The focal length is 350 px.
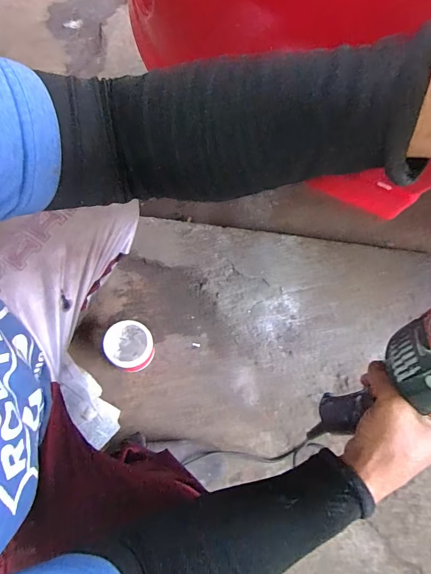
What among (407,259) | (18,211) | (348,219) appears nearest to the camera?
(18,211)

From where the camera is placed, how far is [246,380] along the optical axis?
2.792 ft

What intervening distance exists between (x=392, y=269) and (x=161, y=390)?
0.69m

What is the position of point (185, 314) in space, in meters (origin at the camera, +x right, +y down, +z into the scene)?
(-0.076, 0.073, 0.903)

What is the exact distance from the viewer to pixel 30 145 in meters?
0.21

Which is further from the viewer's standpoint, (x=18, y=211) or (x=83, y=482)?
(x=83, y=482)

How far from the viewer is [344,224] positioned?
1.20 m

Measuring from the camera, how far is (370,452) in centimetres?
29.1

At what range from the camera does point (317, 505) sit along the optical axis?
285 mm

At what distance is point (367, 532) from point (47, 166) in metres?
0.90

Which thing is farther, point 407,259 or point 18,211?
point 407,259

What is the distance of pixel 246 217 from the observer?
1154 mm

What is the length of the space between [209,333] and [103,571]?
0.64 meters

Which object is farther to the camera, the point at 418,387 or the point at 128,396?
the point at 128,396

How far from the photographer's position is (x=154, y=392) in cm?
81.5

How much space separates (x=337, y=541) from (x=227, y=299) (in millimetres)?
585

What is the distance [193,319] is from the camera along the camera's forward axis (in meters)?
0.90

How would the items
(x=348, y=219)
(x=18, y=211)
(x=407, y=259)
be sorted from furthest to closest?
(x=348, y=219), (x=407, y=259), (x=18, y=211)

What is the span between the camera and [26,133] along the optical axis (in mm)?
208

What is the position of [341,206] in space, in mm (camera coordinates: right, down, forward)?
(427, -273, 1199)

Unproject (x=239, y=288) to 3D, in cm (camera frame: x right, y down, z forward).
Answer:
(6.4, 0.5, 93.9)

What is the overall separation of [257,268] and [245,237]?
10.6 cm

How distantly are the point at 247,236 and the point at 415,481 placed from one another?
2.358 ft
